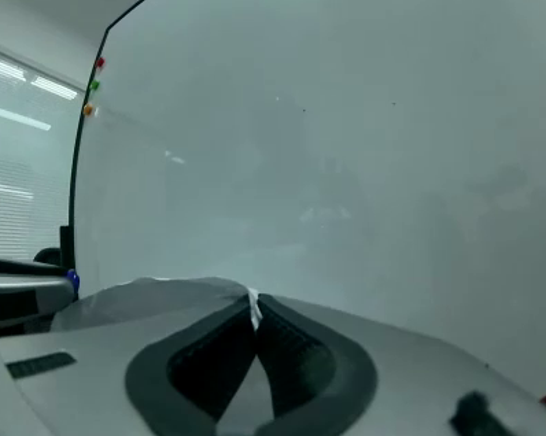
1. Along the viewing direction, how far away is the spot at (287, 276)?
Approximately 17.7 cm.
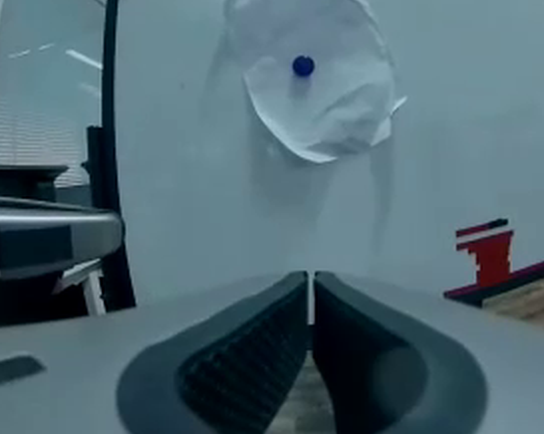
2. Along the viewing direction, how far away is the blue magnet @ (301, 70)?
Approximately 36.8 cm.
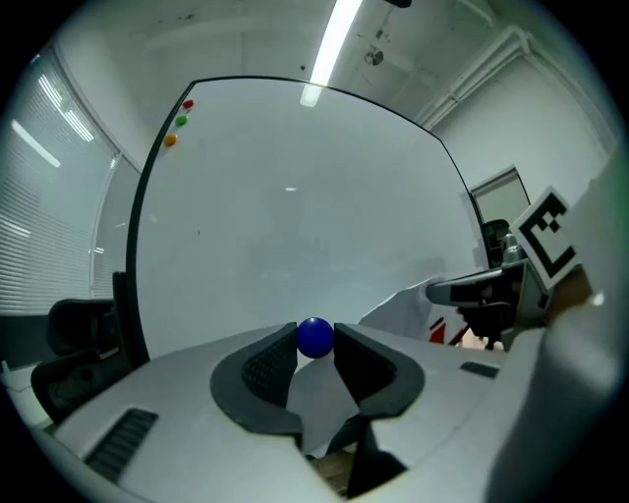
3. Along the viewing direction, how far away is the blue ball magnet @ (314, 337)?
Approximately 10.3 cm.
